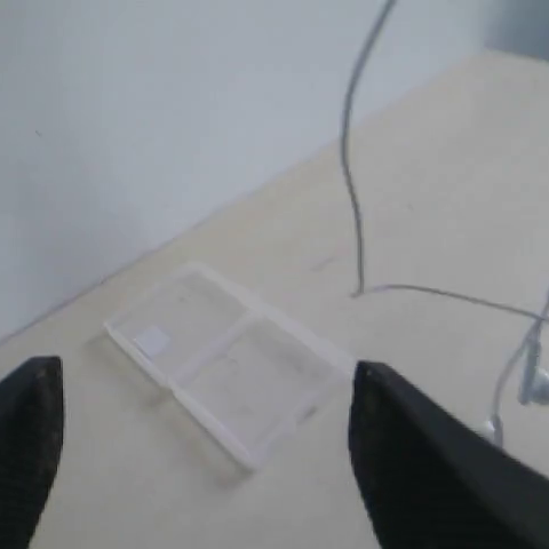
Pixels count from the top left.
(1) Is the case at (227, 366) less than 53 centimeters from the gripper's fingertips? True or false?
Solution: True
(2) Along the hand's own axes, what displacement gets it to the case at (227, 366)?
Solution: Right 1.5 centimeters; down 18.0 centimeters; forward 29.6 centimeters
